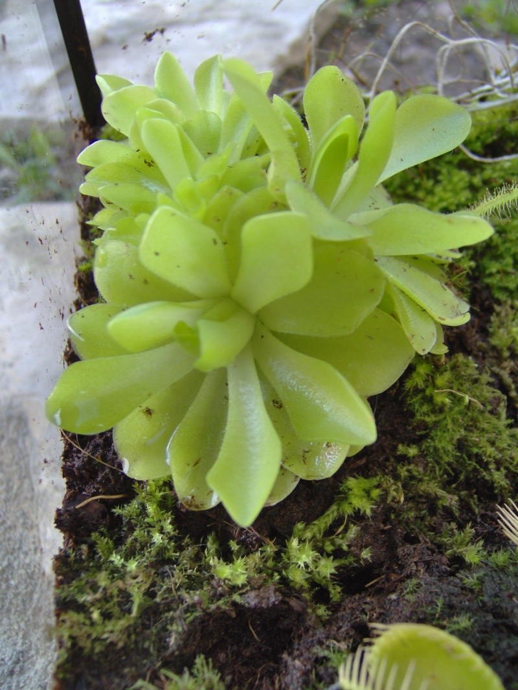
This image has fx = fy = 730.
**Question:** Estimate depth: the succulent light green leaf located at column 245, row 445.
**Answer:** ~13.7 centimeters

